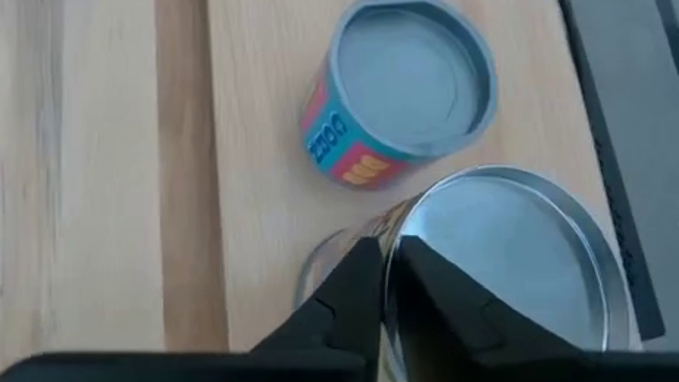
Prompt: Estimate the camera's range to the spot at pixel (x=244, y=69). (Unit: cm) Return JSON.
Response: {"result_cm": 20.5}

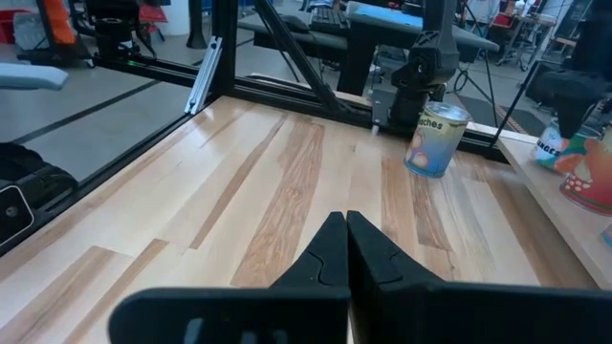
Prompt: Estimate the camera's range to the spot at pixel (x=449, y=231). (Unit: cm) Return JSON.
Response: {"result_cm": 38.5}

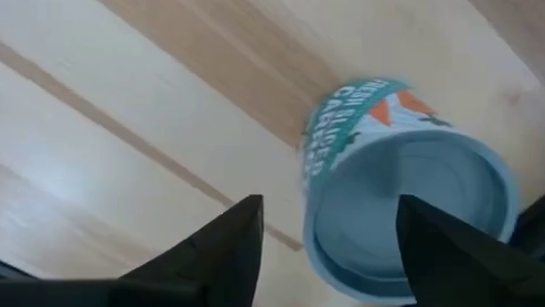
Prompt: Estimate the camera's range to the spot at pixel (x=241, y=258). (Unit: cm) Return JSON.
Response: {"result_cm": 8.0}

